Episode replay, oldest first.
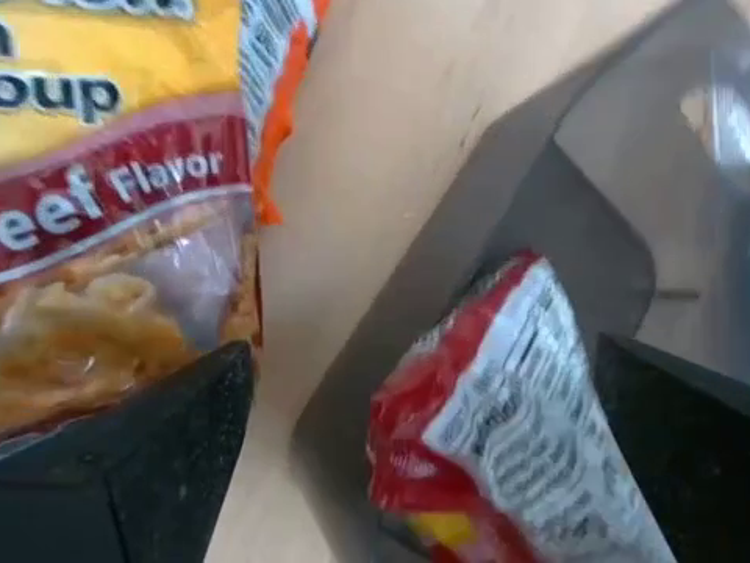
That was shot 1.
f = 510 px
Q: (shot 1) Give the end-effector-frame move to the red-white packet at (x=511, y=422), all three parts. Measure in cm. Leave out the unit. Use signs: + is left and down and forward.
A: [-2.4, 2.2, 0.9]
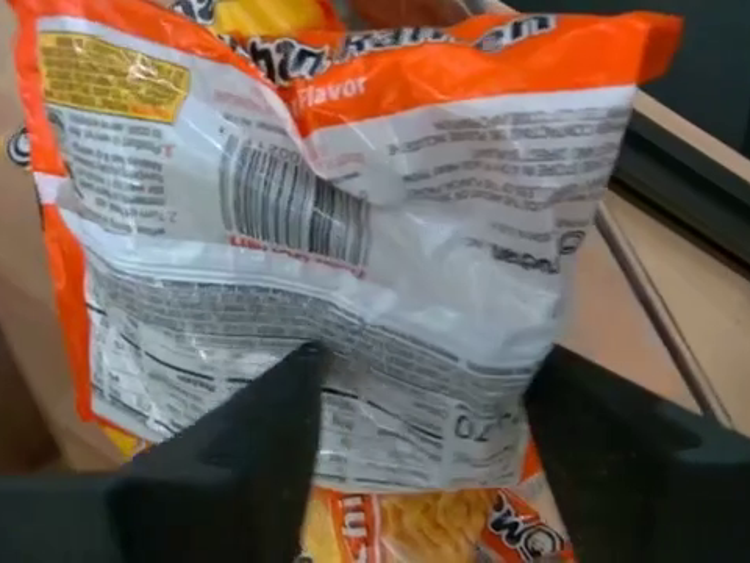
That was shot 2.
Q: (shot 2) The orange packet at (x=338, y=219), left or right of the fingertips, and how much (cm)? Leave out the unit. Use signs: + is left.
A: 1.7
